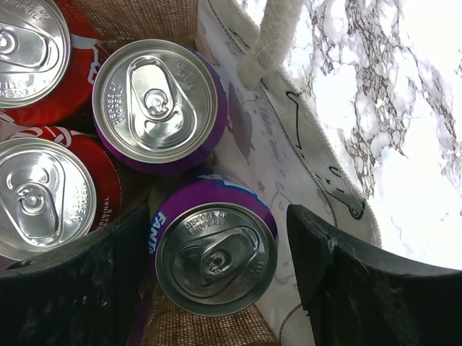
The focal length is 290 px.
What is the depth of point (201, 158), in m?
0.139
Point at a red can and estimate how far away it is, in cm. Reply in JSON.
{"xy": [47, 75], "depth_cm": 11.8}
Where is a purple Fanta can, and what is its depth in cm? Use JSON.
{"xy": [214, 232], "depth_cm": 11.6}
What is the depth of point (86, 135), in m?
0.140
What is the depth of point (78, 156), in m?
0.123
